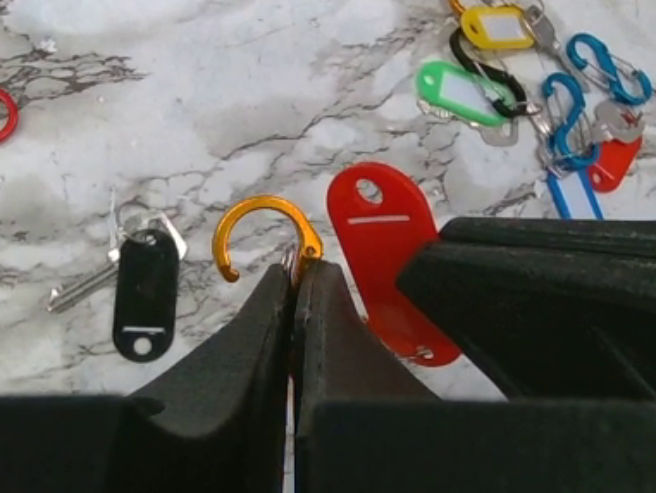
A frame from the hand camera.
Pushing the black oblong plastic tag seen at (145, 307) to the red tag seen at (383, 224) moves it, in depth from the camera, closer
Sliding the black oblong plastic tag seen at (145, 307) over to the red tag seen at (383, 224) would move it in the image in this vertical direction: up.
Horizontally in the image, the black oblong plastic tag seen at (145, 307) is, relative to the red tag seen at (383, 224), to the left.
